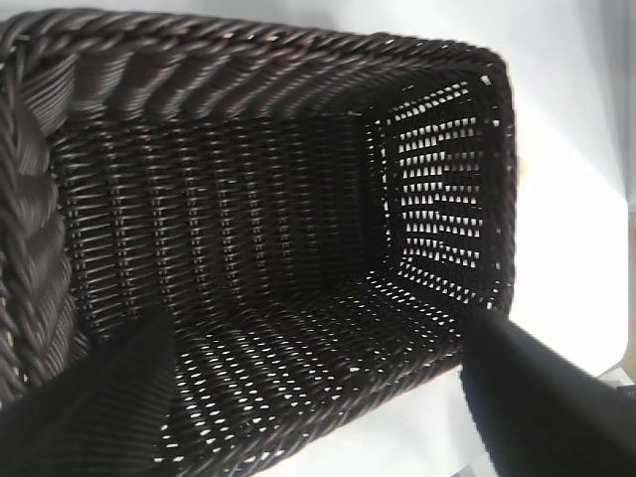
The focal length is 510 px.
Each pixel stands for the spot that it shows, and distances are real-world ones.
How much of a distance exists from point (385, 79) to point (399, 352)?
158mm

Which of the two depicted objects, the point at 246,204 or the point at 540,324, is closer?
the point at 246,204

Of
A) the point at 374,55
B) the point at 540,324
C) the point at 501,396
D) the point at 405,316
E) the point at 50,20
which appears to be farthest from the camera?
the point at 540,324

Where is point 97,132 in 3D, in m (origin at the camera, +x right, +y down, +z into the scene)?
(-0.115, -0.047, 0.262)

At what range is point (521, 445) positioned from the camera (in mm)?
89

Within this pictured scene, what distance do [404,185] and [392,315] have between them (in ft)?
0.312

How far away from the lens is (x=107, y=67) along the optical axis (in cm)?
20.0

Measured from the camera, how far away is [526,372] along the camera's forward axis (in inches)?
3.45

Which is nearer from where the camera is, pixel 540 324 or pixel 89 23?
pixel 89 23

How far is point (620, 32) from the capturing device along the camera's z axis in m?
0.575

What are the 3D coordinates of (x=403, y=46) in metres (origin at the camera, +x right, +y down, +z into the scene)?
(0.040, -0.089, 0.257)

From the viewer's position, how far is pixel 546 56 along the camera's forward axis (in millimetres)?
494

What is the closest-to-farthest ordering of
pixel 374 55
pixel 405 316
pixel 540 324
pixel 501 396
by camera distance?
1. pixel 501 396
2. pixel 374 55
3. pixel 405 316
4. pixel 540 324

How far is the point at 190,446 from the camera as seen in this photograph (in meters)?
0.230

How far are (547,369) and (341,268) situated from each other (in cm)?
28.9

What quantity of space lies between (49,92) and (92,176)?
0.072 m

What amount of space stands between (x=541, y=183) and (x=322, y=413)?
1.182 ft

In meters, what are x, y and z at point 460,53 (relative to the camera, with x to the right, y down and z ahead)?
(0.075, -0.094, 0.283)

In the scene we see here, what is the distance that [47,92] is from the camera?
19.7 centimetres

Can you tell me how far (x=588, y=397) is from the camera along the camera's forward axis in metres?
0.077

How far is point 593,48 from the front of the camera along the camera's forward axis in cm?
54.3

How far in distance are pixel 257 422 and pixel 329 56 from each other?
0.573 ft

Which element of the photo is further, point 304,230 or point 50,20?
point 304,230
